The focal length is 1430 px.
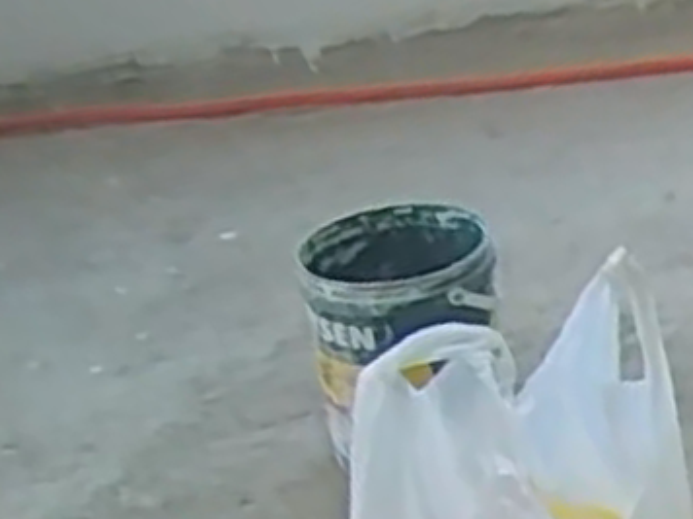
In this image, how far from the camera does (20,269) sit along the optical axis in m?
1.77

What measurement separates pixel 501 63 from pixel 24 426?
1099mm

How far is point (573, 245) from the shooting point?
1.61 meters

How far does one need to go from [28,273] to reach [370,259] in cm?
63.2

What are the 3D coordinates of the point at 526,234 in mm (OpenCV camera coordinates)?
(205, -29, 1620)

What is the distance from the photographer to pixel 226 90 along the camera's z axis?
2.22 m

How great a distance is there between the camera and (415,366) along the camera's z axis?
0.93 metres

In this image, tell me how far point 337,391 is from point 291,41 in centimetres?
117.9

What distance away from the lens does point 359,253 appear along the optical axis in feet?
4.15

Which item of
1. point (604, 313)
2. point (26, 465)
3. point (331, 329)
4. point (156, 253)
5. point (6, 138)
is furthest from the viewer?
point (6, 138)

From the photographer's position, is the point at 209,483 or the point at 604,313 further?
the point at 209,483

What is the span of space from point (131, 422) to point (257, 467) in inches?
6.36

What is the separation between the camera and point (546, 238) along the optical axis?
1626 mm

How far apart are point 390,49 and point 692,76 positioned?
0.47 meters

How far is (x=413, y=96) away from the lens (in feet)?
7.15

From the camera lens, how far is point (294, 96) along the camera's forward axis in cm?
220.0

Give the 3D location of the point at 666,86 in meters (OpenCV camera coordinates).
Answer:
(0.478, -0.259, 2.117)

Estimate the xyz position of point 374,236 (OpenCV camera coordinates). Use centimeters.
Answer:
(2.5, -2.0, 126.0)

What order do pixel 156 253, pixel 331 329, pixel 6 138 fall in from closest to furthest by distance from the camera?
pixel 331 329, pixel 156 253, pixel 6 138

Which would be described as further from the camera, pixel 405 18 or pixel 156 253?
pixel 405 18

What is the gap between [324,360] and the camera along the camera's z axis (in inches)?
47.64

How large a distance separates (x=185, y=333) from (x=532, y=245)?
39.7 centimetres

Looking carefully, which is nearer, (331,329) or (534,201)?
(331,329)
